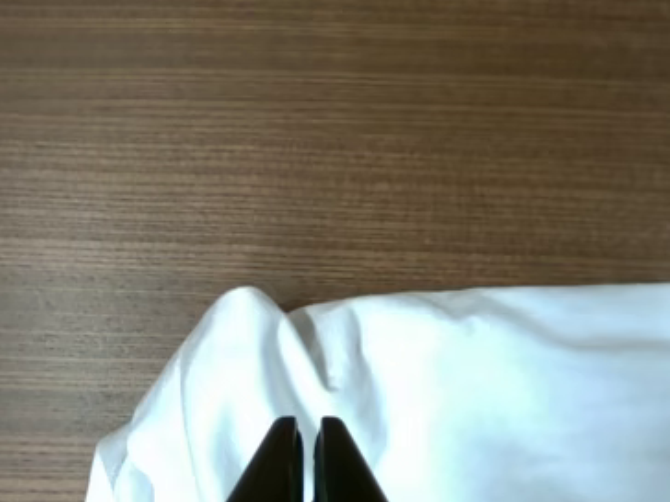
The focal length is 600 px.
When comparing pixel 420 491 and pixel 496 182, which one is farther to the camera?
pixel 496 182

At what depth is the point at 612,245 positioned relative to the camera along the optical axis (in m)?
0.23

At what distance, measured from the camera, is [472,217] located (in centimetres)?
22.8

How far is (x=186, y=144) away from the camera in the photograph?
0.762 ft

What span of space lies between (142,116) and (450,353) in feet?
0.49

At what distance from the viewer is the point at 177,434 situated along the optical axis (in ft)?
0.67

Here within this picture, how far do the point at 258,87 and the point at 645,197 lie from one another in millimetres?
156

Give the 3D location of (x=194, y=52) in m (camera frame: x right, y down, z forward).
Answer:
(-0.057, -0.081, 0.240)

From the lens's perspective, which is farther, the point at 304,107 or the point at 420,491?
the point at 304,107

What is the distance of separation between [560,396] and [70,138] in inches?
8.23

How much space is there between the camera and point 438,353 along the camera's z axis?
0.21 meters

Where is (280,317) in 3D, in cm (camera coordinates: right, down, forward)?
(-1.9, 2.3, 20.7)

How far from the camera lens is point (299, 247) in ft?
0.74

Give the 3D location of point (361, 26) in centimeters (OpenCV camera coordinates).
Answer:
(1.1, -9.2, 24.3)

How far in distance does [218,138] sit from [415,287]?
0.10 m

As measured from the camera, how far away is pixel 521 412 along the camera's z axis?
21.4cm

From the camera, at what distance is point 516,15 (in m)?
0.24

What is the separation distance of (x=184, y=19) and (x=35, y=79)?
0.215 feet

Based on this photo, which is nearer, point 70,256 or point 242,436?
point 242,436

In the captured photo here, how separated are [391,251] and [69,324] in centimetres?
12.3

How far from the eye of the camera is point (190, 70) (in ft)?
0.78
